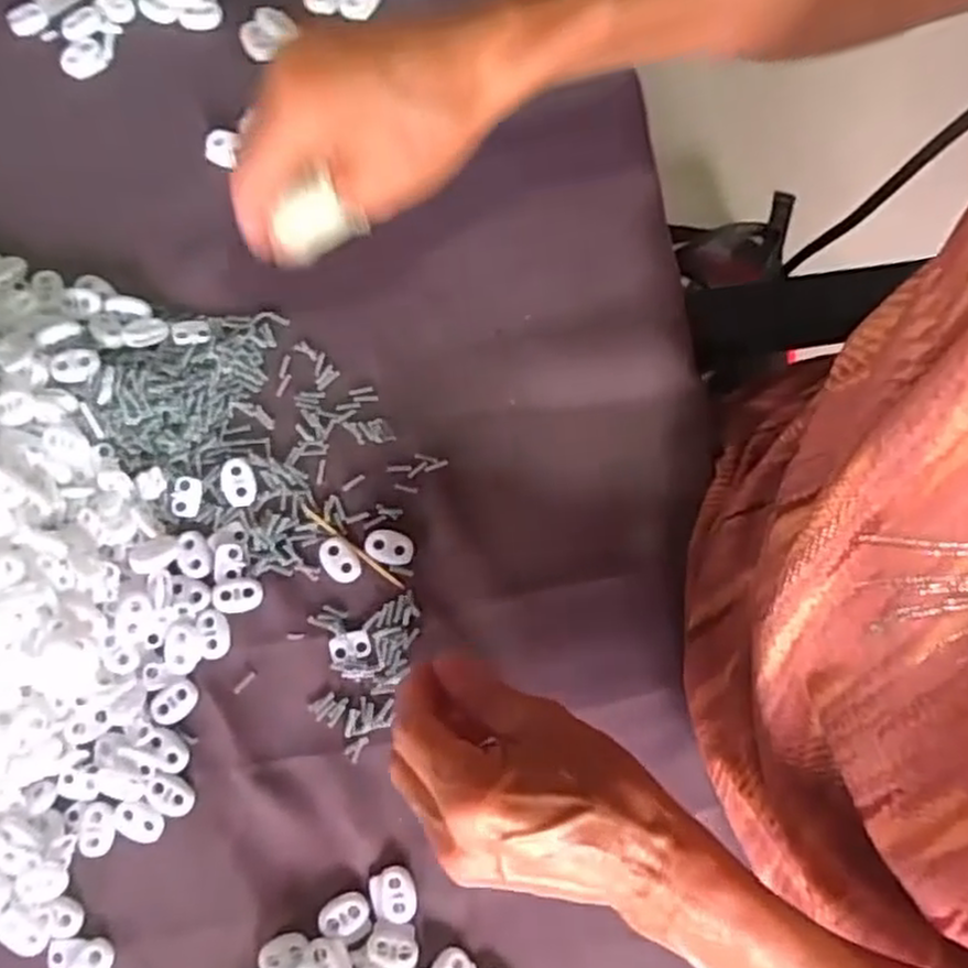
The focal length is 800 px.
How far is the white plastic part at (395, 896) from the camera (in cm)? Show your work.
Opposite edges: (395, 865), (395, 925)
Physical size ≈ 2.6 cm
Size in pixels = 925 − 865 = 60 px
Distance from the camera = focal length × physical size ÷ size in pixels = 800 × 2.6 ÷ 60 = 34.7 cm
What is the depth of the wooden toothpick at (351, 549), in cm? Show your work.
Opposite edges: (301, 508), (407, 590)
Physical size ≈ 6.3 cm
Size in pixels = √((407 − 301)² + (590 − 508)²) = 134 px
Distance from the camera = focal length × physical size ÷ size in pixels = 800 × 6.3 ÷ 134 = 37.6 cm
